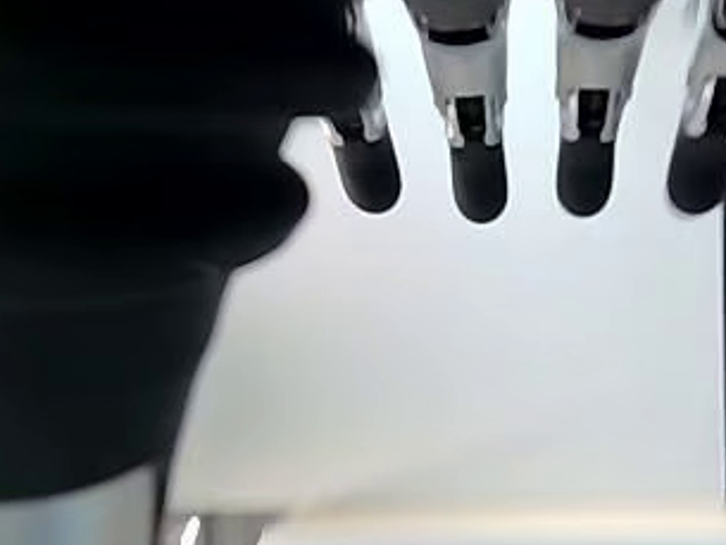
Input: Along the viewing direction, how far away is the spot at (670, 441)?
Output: 2790 mm.
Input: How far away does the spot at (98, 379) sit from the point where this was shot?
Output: 76 mm.
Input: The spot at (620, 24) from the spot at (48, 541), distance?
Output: 110 mm.
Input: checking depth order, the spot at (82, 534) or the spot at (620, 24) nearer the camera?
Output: The spot at (82, 534).
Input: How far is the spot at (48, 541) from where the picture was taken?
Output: 81 mm.
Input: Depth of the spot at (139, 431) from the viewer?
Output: 83 mm.
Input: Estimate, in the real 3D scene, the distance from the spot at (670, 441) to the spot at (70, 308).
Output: 3058 mm.
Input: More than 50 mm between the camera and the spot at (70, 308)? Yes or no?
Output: Yes.
